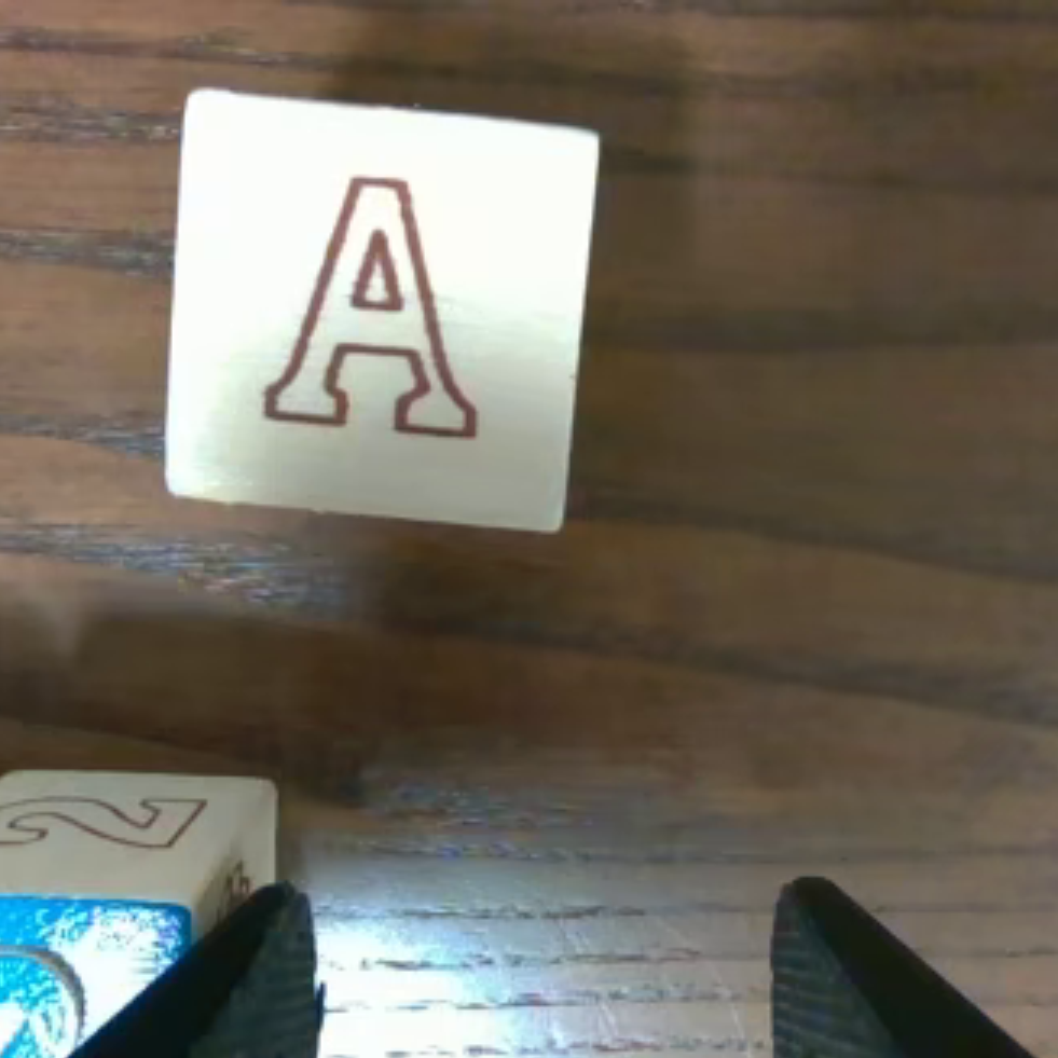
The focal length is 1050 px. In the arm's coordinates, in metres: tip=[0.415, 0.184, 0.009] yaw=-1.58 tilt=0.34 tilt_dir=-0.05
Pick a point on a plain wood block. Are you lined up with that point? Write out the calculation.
Plain wood block: pixel (386, 224)
Spot straight below the gripper: (527, 886)
Offset right in the picture ≈ -0.012 m
Offset up in the picture ≈ 0.062 m
Picture right, in the arm's axes = (cos(yaw), sin(yaw)) = (cos(-1.58), sin(-1.58)) = (-0.009, -1.000)
Picture up, in the arm's axes = (-sin(yaw), cos(yaw)) = (1.000, -0.009)
Move = offset right × picture right + offset up × picture up = -0.012 × (-0.009, -1.000) + 0.062 × (1.000, -0.009) = (0.062, 0.011) m
New position = tip + move = (0.415, 0.184) + (0.062, 0.011) = (0.477, 0.195) m
Length of the move = √(0.062² + 0.011²) = 0.063 m
Lined up (within 0.02 m)? 0.063 ≥ 0.02, so no
